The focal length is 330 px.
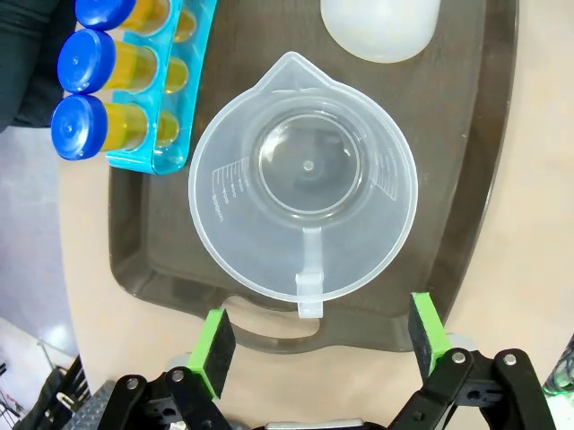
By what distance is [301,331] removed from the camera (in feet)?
0.919

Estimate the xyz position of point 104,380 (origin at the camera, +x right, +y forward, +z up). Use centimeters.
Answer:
(-24.1, 34.0, -20.9)

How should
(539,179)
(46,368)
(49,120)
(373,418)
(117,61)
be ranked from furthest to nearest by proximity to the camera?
(46,368)
(49,120)
(373,418)
(539,179)
(117,61)

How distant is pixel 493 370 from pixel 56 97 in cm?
55.4

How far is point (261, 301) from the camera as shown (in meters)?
0.276

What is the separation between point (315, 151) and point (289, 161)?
0.020 m

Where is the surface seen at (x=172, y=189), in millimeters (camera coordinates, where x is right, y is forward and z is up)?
(-95, 253, 25)

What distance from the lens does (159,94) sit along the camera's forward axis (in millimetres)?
178

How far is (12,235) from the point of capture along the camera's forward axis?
4.524ft

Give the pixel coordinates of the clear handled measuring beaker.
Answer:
(303, 180)

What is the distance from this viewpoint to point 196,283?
275 millimetres

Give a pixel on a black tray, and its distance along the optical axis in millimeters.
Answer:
(488,135), 205 millimeters

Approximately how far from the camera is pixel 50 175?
1252 millimetres

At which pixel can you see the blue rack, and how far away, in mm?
(170, 98), 191 mm

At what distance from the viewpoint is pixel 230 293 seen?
0.275 m

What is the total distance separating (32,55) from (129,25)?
0.911 ft

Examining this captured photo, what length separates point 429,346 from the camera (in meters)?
0.100

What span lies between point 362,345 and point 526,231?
18.1cm

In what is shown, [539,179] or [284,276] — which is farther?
[539,179]

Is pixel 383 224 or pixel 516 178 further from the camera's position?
pixel 516 178
